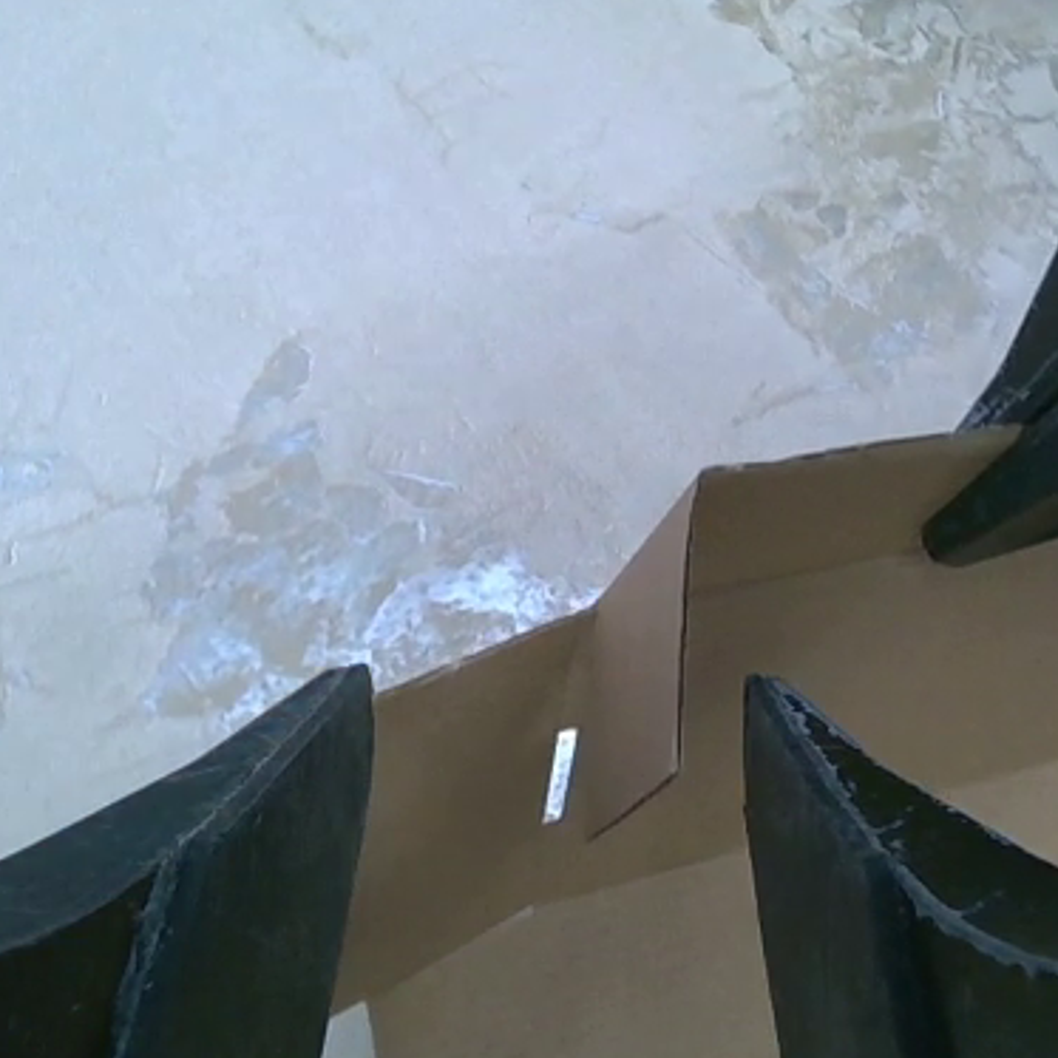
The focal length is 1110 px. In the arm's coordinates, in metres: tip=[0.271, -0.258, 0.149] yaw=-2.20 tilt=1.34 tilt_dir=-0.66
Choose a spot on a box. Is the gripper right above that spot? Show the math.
Box: at (551, 948)
Going straight down, the gripper lands at: (516, 822)
Error right in the picture ≈ 0.013 m
Error up in the picture ≈ -0.016 m
Picture right, in the arm's axes = (cos(yaw), sin(yaw)) = (cos(-2.20), sin(-2.20)) = (-0.589, -0.808)
Picture up, in the arm's axes = (-sin(yaw), cos(yaw)) = (0.808, -0.589)
Move = error right × picture right + error up × picture up = 0.013 × (-0.589, -0.808) + (-0.016) × (0.808, -0.589) = (-0.021, -0.001) m
Target = tip + move = (0.271, -0.258) + (-0.021, -0.001) = (0.250, -0.259) m
Distance to move = √((-0.021)² + (-0.001)²) = 0.021 m
Lined up (within 0.02 m)? 0.021 ≥ 0.02, so no
